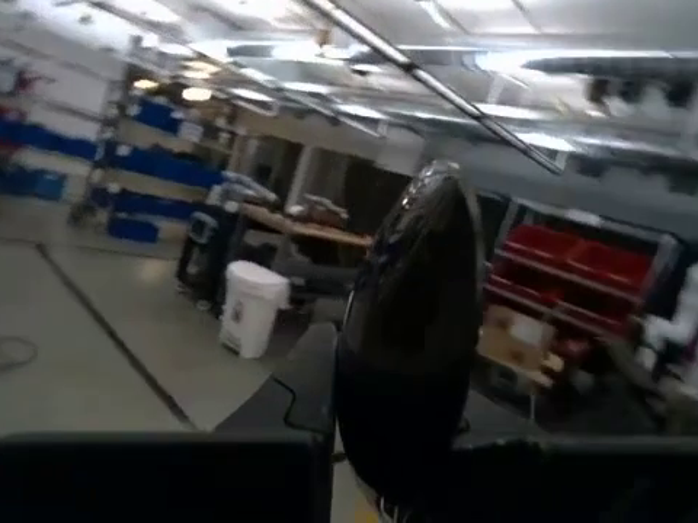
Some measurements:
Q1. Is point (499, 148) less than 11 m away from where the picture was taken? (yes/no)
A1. yes

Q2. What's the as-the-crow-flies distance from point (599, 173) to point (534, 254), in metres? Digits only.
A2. 1.5

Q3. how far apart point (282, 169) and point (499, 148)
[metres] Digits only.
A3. 2.4

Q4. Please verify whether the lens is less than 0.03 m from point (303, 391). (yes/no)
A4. no

